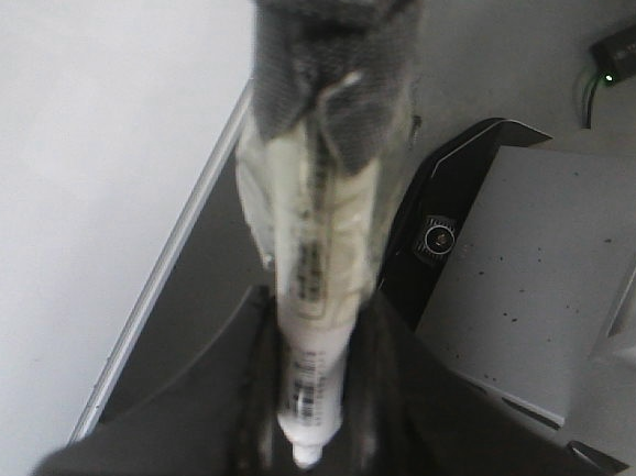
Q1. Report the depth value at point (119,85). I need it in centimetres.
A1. Around 33.4 centimetres.

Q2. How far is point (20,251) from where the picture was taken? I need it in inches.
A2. Looks like 12.9 inches.

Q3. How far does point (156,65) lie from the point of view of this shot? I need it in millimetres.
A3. I'd say 349 millimetres.

